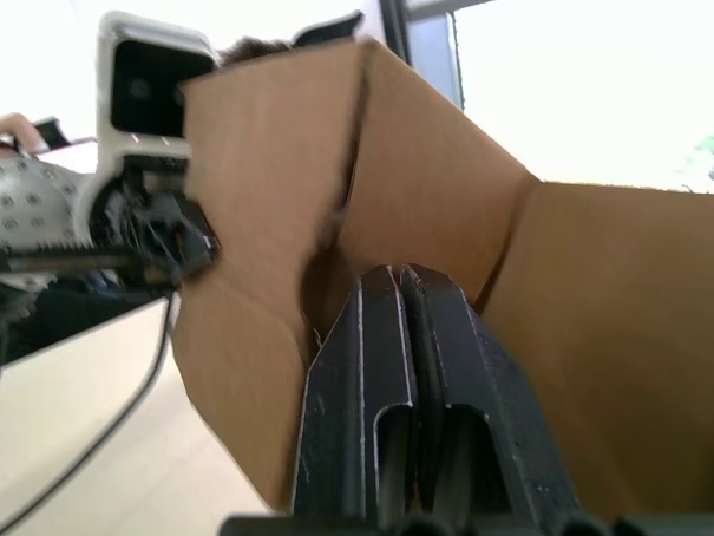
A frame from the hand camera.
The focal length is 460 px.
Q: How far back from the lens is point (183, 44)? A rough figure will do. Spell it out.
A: Eighteen centimetres.
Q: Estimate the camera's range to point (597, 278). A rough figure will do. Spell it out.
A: Nine centimetres.
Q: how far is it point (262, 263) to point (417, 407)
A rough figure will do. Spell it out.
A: Six centimetres.
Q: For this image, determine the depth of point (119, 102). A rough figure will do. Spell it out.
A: Eighteen centimetres.
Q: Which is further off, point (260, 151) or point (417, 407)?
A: Point (260, 151).
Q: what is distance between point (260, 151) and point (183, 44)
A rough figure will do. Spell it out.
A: Eleven centimetres.
